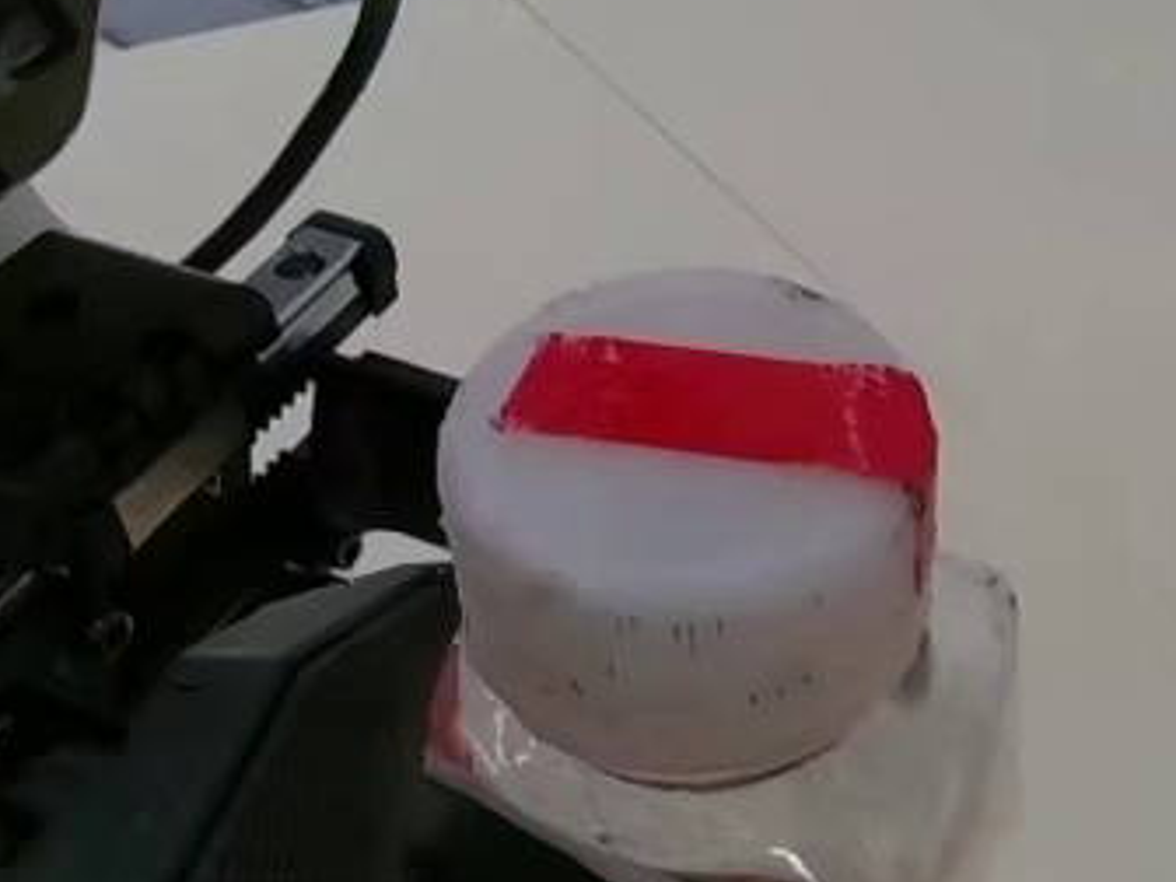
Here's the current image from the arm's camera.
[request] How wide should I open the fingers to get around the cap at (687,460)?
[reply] 36 millimetres
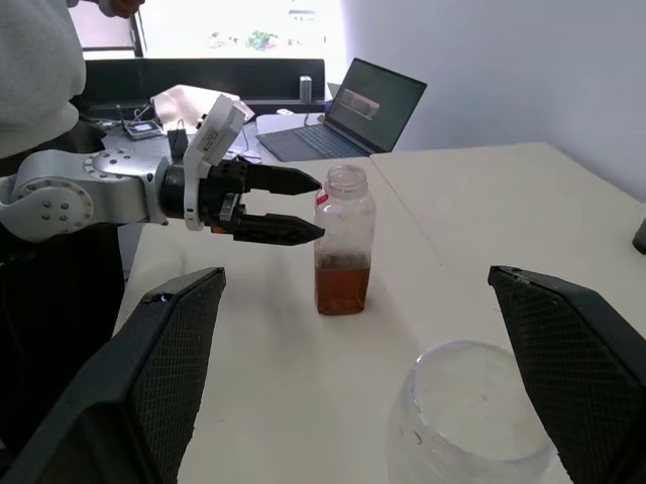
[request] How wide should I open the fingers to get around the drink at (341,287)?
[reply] 51 millimetres
